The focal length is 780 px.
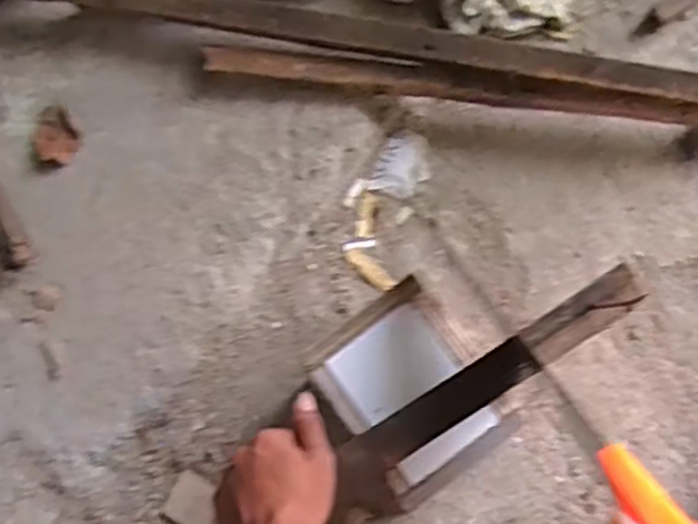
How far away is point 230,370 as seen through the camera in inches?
29.14

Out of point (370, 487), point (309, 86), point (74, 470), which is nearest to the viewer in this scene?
point (370, 487)

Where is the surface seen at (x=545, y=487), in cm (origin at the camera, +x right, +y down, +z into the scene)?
(18.1, 20.7, 69.8)

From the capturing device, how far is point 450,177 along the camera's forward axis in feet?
2.571

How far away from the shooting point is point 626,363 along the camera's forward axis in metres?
0.726

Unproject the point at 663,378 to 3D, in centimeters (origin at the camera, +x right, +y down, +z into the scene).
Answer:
(29.8, 11.0, 72.2)

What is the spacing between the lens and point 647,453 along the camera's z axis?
2.303ft

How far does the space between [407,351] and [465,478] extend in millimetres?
147

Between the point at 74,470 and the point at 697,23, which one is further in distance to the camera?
the point at 697,23

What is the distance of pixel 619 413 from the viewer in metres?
0.711

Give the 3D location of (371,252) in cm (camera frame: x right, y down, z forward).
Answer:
(2.3, -0.8, 76.8)

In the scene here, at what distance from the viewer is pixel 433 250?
77.0 cm

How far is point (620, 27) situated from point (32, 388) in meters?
0.681

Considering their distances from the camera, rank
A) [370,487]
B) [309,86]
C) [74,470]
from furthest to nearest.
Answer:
[309,86]
[74,470]
[370,487]

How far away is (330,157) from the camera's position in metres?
0.770

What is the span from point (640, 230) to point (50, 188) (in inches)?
22.48

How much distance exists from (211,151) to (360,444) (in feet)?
1.087

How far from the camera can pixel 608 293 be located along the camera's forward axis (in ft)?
1.929

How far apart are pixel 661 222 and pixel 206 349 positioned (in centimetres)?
45.5

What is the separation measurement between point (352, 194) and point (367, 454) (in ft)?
0.917

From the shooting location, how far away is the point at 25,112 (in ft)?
2.637

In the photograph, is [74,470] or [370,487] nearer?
[370,487]
